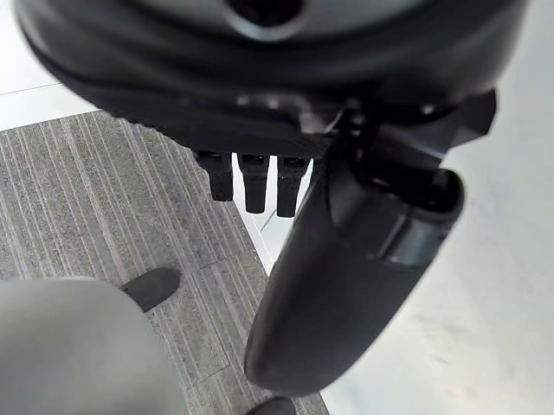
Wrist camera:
the surface at (523, 184) depth: 4.2 inches
farthest of the surface at (458, 194) and the surface at (193, 274): the surface at (193, 274)
depth at the surface at (169, 233): 24.8 inches
lens-to-surface at (72, 376) distance: 3.1 inches
distance from camera to the surface at (81, 162): 24.4 inches
depth of the surface at (248, 384): 23.1 inches
